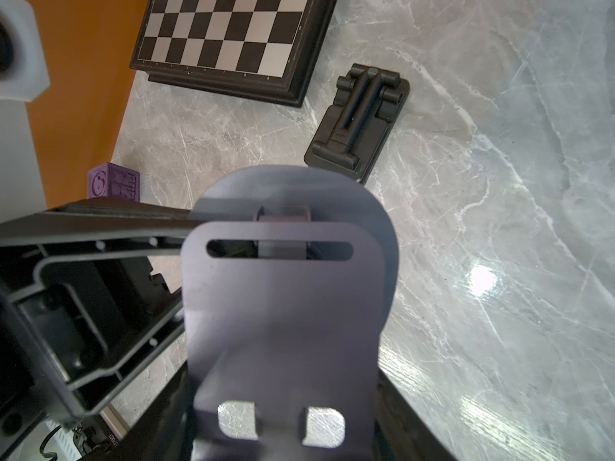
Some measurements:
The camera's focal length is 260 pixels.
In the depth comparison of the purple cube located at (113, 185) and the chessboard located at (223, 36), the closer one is the chessboard.
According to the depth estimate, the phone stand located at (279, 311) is 7.6 cm from the camera.
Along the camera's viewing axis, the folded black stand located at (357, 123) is 26.4 cm out.
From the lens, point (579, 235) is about 22.8 cm away.
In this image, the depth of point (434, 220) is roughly 26.3 cm.
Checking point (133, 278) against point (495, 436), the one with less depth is point (133, 278).
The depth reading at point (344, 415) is 8.0 cm.
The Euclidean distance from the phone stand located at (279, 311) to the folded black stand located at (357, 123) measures 23.1 cm.
